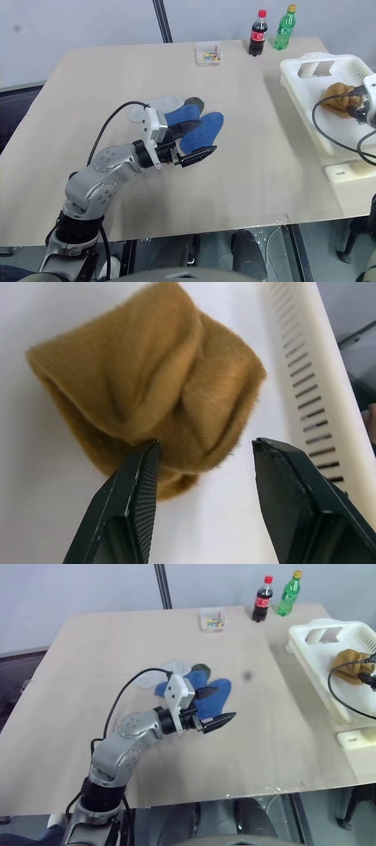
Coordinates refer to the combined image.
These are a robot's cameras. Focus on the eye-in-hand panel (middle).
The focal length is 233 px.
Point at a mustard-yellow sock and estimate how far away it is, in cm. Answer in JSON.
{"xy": [152, 382], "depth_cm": 9.4}
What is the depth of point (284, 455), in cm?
7.5
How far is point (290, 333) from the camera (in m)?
0.207
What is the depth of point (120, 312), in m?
0.102
